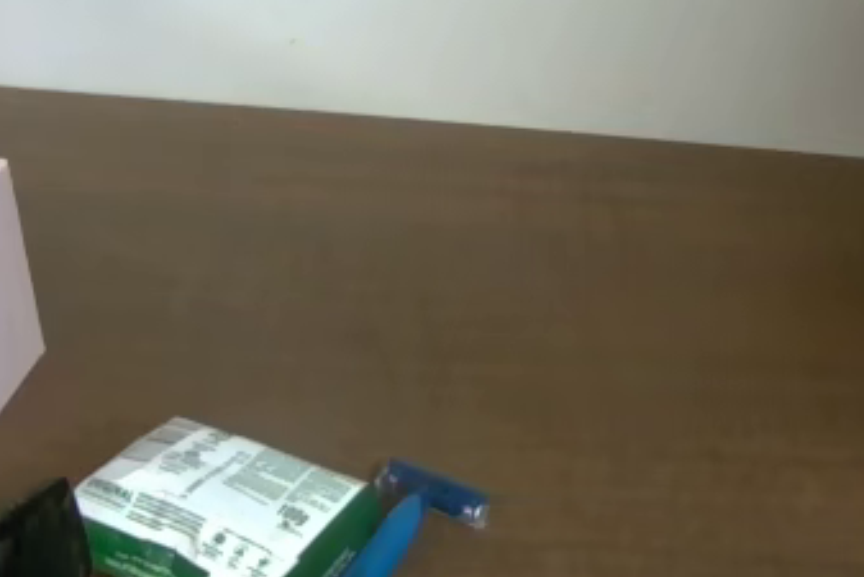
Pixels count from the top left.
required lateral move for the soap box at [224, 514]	Left
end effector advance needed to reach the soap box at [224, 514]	12 cm
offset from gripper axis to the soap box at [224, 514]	8 cm left, then 12 cm down
